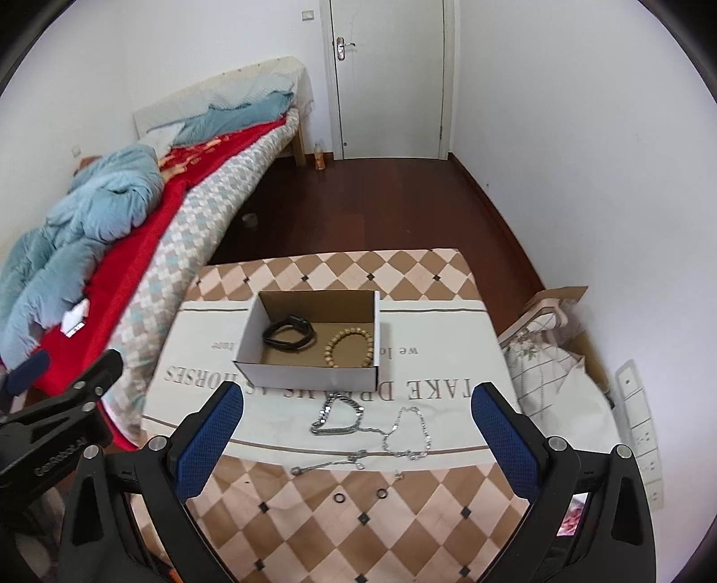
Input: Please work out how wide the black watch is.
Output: 73 mm
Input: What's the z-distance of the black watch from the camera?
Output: 408 mm
